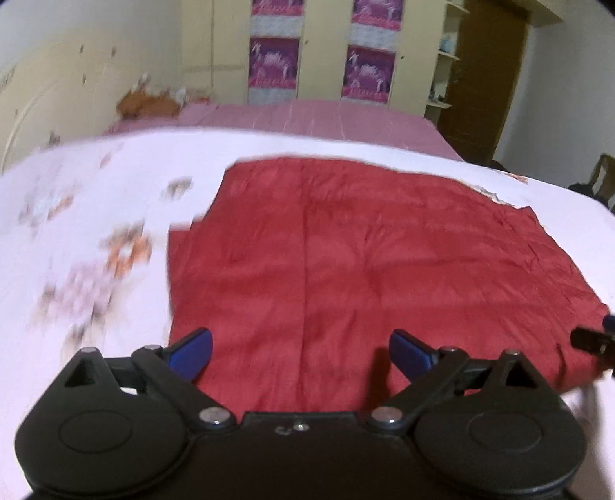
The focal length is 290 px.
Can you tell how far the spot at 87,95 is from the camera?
97 cm or so.

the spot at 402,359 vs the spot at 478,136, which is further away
Looks like the spot at 478,136.

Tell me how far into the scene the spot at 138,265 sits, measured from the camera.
26 cm, roughly.

